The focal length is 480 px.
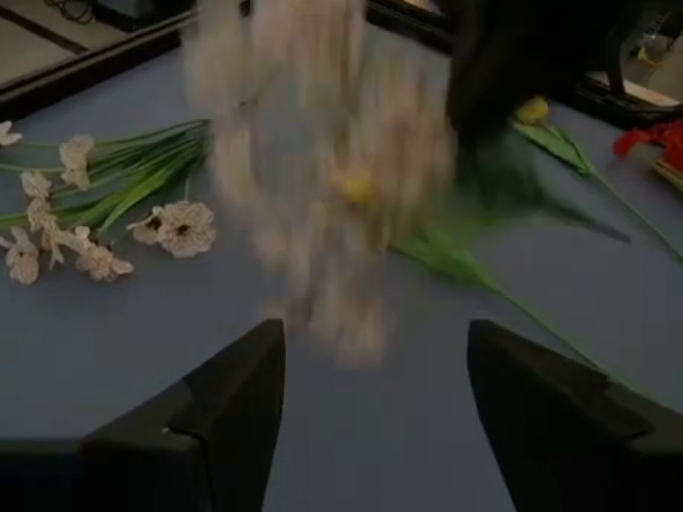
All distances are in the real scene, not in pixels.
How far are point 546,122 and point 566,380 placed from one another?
1.837 feet

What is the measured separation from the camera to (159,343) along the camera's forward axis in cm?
26.6

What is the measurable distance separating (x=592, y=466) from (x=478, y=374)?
36mm

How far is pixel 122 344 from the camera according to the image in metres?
0.260

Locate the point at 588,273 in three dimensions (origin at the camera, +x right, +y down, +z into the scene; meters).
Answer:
(0.201, 0.014, 0.392)

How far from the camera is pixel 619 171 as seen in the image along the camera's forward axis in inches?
20.59

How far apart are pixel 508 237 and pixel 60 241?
1.068 feet

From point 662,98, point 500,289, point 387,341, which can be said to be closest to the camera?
point 387,341

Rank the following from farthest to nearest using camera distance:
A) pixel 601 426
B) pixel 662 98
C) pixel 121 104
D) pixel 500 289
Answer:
pixel 662 98 → pixel 121 104 → pixel 500 289 → pixel 601 426

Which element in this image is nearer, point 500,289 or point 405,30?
point 500,289

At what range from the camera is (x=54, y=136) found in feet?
1.192

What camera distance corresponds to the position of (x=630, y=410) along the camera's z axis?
0.213ft

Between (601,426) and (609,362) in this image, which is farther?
(609,362)

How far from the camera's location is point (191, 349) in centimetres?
26.8

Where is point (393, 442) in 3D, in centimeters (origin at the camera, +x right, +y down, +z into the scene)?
(2.8, 10.0, 25.7)

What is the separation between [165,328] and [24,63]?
2.166 m

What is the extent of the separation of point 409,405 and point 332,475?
0.203 feet

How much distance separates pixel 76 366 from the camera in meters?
0.246

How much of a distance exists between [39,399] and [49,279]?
0.256ft

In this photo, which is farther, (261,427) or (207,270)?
(207,270)

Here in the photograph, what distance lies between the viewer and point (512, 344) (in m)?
0.091

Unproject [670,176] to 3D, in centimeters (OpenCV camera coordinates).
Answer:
(35.0, -8.5, 51.3)

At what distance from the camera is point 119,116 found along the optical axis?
0.398 metres
